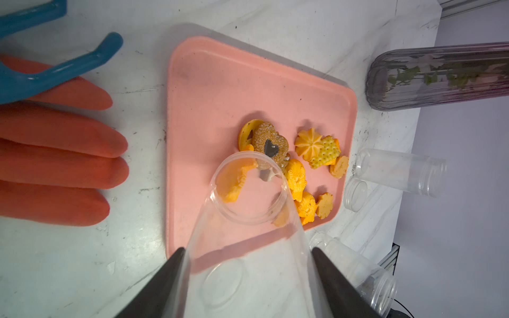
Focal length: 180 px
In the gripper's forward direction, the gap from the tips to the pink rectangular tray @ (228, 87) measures 13.6 cm.
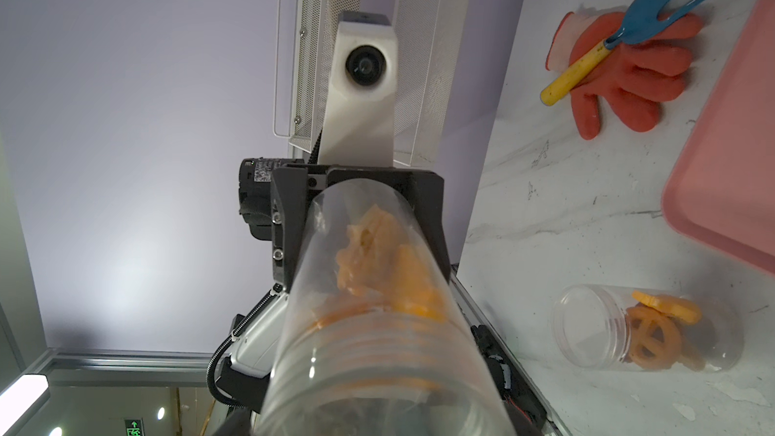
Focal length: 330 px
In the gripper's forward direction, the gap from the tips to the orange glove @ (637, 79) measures 32.0 cm.
